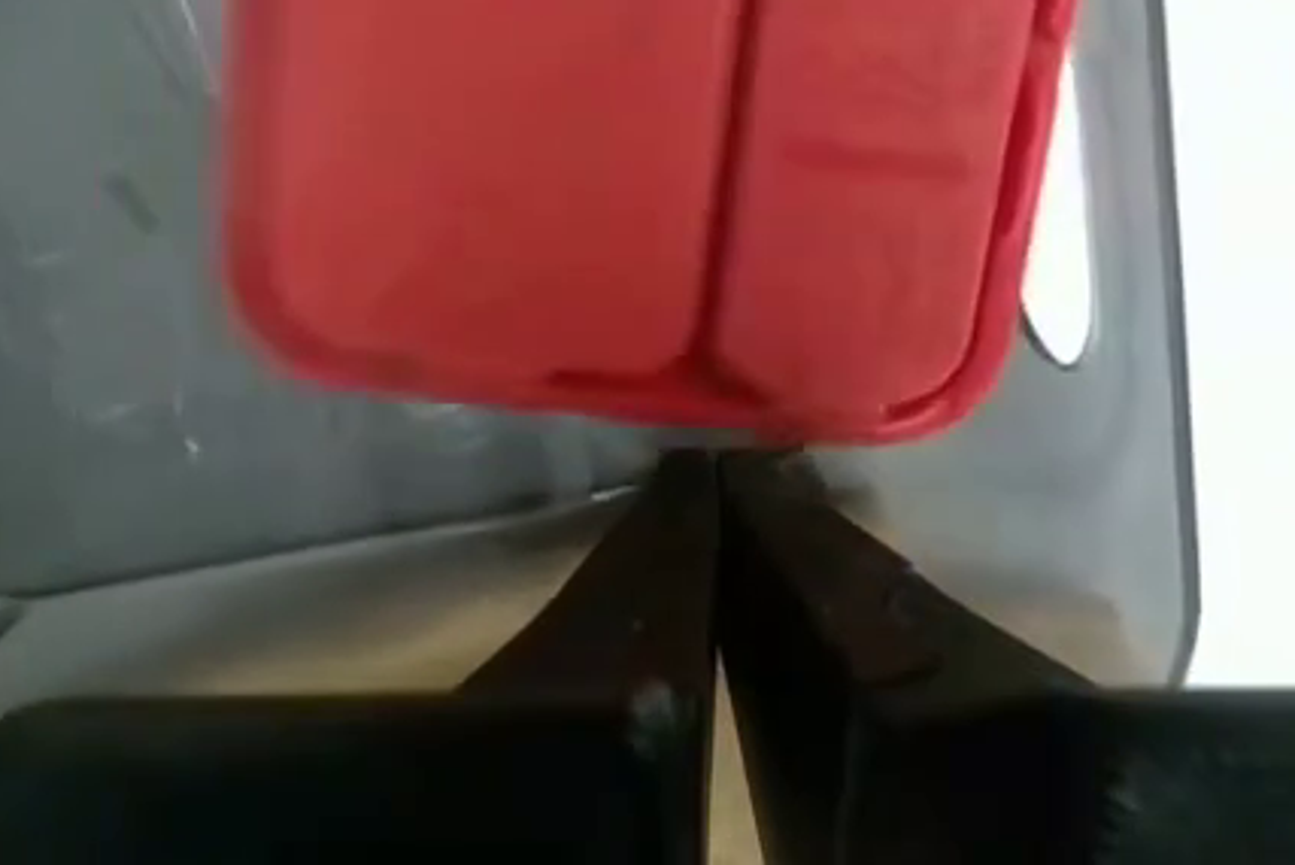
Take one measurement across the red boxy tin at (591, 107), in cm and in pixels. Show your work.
True span ≈ 6.3 cm
Opposite edges: (225, 64), (1045, 161)
Apparent span = √((1045 - 225)² + (161 - 64)²) = 826 px
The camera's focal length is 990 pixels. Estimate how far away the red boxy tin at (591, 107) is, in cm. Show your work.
Depth = focal length · true span / apparent span = 990 · 6.3 / 826 = 7.6 cm
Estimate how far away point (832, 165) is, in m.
0.075
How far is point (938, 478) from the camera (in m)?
0.176
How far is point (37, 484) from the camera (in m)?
0.172
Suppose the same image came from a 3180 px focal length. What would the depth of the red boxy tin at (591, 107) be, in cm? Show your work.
Depth = focal length · true span / apparent span = 3180 · 6.3 / 826 = 24.3 cm
